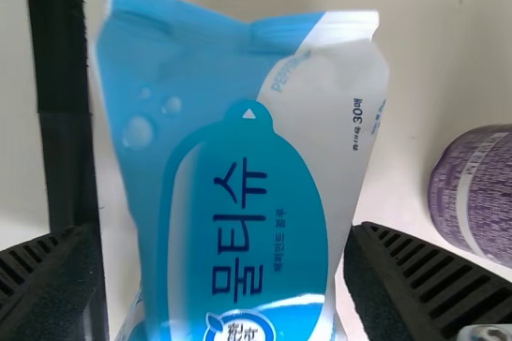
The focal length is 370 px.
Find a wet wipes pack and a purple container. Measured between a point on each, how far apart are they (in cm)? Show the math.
Wet wipes pack: at (242, 201), depth ~ 9.9 cm
Purple container: at (500, 197), depth ~ 12.4 cm
Offset in the image plane ~ 8.7 cm
Depth offset = 12.4 - 9.9 = 2.5 cm
Total distance = sqrt(offset in the image plane**2 + depth offset**2) = sqrt(8.7**2 + 2.5**2) = 9.1 cm
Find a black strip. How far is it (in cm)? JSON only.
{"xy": [64, 164], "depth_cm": 14.0}
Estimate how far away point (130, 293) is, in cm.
15.3
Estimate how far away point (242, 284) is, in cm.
10.1
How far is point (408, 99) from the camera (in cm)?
15.5
